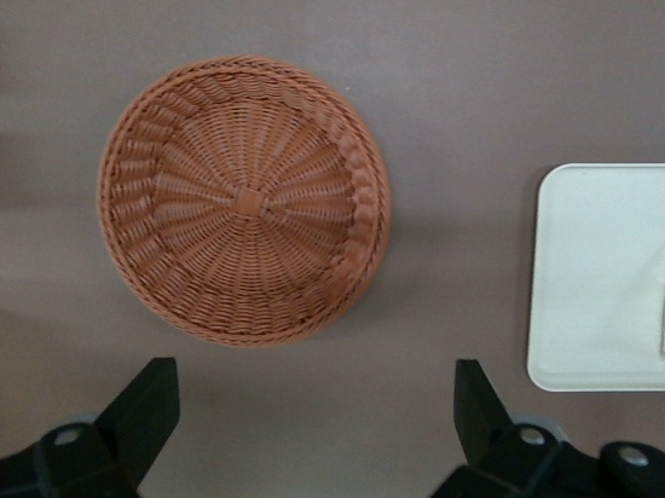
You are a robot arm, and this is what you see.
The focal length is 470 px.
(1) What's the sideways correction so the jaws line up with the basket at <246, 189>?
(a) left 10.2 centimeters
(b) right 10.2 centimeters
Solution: a
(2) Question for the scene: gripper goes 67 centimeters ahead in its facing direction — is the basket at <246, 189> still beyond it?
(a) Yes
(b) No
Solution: b
